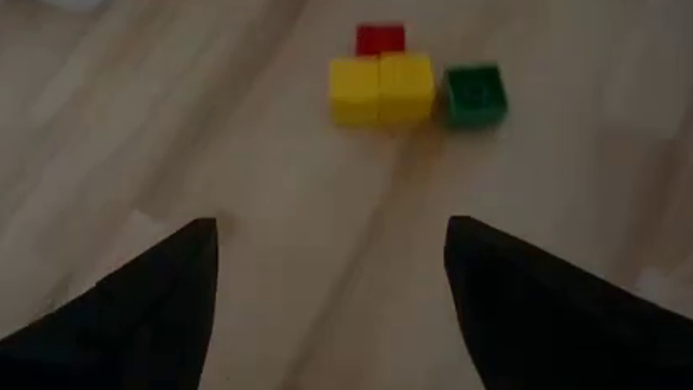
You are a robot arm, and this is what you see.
In a Cartesian frame with y pointing up over the image, would subtracting the y of the red block at (380, 37) from the y of the green block at (477, 106) give a positive or negative number?
A) positive
B) negative
=> B
Assuming the lens faces south, is the green block at (477, 106) east or west of the yellow block at (355, 71)?
A) east
B) west
=> B
If we want the green block at (477, 106) and the yellow block at (355, 71) less likely to touch, which way should the yellow block at (355, 71) be nudged sideways in the picture, right or left?
A) right
B) left
=> B
